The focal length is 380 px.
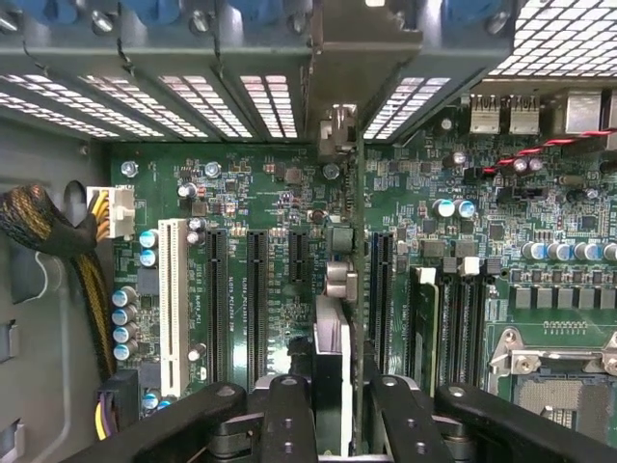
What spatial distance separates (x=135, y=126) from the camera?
15.5 cm

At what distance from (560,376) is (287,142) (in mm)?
180

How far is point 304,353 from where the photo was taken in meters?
0.132

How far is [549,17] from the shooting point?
0.103 m

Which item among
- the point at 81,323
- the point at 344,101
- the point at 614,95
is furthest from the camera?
the point at 81,323

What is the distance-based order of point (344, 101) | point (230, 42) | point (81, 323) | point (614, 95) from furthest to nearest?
point (81, 323), point (614, 95), point (344, 101), point (230, 42)

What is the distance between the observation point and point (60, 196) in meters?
0.162

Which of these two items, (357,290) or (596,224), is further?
(596,224)

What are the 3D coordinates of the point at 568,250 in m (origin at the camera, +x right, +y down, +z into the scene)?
(0.124, 0.007, 0.179)

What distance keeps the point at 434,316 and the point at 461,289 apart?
0.112 feet

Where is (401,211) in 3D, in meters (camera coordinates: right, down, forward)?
(0.047, -0.012, 0.188)

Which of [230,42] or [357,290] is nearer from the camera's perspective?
[230,42]

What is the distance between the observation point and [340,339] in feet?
0.393

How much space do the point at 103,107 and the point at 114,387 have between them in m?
0.128

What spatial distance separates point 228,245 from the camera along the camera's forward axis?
189 mm

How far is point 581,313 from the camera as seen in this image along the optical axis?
19.0 centimetres

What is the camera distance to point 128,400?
7.24 inches

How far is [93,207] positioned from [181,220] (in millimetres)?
39

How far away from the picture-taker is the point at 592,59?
5.16 inches

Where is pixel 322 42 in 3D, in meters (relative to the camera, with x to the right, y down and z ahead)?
(0.003, -0.039, 0.076)

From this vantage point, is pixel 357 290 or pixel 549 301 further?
pixel 549 301

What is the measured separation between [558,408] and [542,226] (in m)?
0.094

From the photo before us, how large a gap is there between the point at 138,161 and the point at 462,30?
0.160 metres
